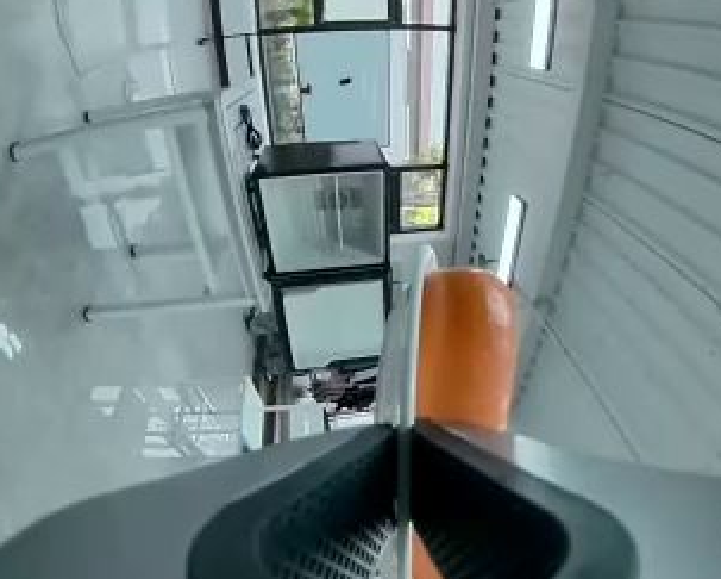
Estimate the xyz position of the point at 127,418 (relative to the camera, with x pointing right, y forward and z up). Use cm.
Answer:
(-107.7, 151.2, -60.8)

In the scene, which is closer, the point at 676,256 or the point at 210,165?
the point at 210,165

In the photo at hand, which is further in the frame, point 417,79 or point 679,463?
point 417,79

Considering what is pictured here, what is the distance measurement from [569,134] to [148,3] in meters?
2.87

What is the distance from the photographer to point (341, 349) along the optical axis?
4.716 ft

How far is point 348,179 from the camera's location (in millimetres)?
1353

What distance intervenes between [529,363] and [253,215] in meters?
3.18

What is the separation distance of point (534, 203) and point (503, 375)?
3.34 m

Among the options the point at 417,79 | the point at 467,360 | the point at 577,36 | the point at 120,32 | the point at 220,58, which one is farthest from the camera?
the point at 417,79

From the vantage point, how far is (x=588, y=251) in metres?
2.33

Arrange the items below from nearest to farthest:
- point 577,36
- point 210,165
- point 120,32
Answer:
1. point 210,165
2. point 120,32
3. point 577,36

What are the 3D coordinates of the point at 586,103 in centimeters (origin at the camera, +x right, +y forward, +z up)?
(143.2, 183.9, 116.8)

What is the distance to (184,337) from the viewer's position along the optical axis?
227.0 centimetres

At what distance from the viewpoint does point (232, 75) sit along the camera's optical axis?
3.08 meters

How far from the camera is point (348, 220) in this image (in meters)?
1.46

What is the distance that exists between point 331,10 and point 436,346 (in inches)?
164.57

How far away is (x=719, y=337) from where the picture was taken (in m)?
1.32

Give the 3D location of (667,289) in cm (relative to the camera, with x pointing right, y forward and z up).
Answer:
(174.3, 164.6, -4.2)

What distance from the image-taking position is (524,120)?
2887 mm

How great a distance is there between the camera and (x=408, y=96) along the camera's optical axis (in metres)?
3.72

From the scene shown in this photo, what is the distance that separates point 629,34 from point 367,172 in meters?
1.94

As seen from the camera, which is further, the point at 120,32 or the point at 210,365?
the point at 210,365

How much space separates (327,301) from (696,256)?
1.87m
